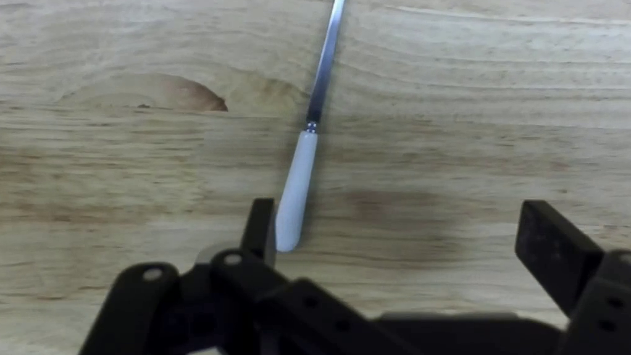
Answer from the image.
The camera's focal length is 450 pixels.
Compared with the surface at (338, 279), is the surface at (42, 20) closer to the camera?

yes

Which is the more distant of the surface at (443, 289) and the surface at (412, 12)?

the surface at (443, 289)

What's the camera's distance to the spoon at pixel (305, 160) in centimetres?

21.4 centimetres

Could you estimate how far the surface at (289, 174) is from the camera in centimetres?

21.8 centimetres

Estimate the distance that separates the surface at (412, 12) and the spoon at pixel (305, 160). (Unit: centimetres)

8.3 centimetres

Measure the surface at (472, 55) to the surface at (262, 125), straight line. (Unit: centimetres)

10.3 centimetres

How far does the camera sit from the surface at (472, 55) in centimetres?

20.9 centimetres

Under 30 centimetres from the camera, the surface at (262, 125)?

yes

